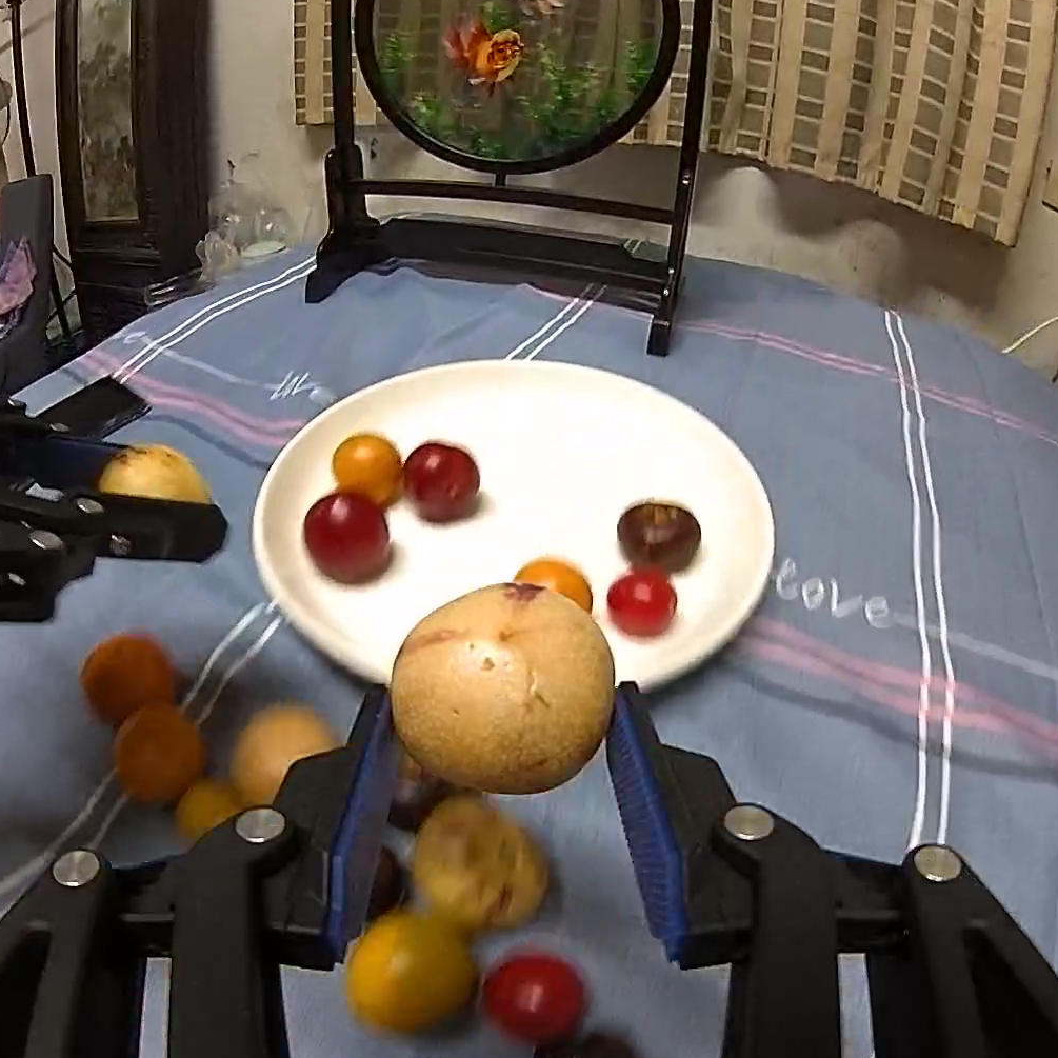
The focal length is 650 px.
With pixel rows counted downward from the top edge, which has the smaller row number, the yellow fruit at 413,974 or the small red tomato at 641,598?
The small red tomato.
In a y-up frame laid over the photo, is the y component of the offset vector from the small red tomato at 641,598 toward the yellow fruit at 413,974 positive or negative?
Negative.
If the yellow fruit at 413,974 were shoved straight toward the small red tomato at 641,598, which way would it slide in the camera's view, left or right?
Right.
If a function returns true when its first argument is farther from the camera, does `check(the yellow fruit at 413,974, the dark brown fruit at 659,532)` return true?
No.
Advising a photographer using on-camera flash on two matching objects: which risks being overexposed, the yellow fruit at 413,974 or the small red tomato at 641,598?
The yellow fruit.
